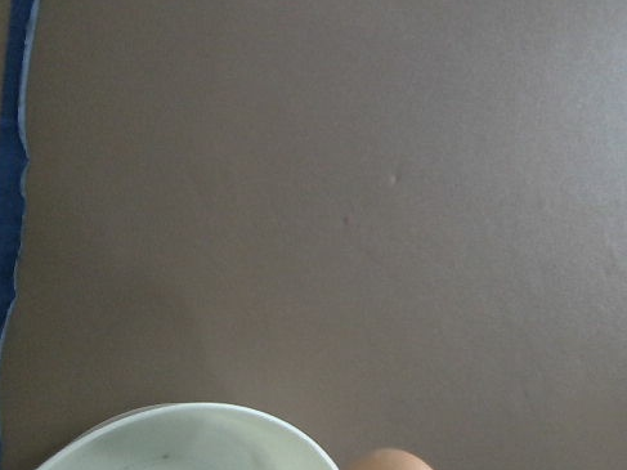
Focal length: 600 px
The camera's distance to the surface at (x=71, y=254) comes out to twenty centimetres.
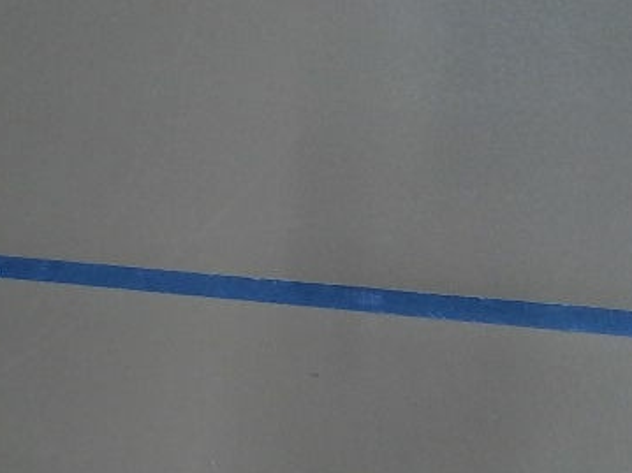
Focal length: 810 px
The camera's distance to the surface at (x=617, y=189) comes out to thirty-two centimetres.
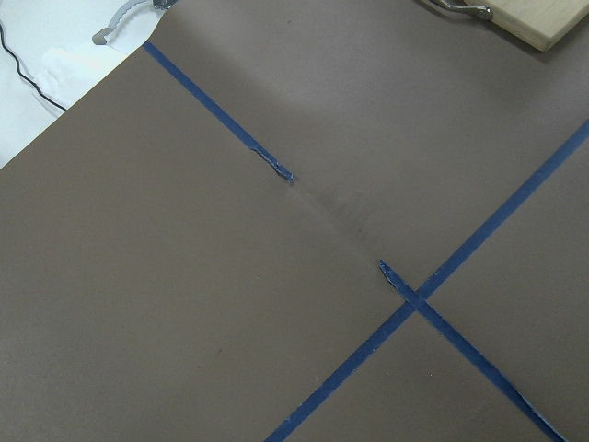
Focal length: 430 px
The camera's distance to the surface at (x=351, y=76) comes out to forty-one centimetres.
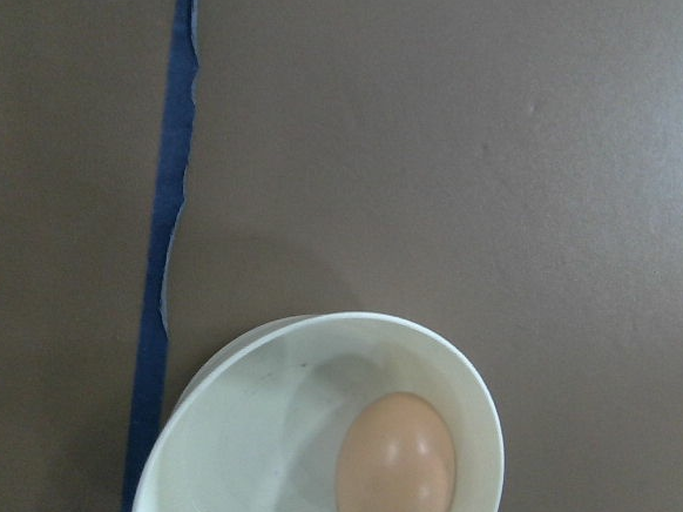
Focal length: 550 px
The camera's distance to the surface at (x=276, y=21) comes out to nineteen centimetres.
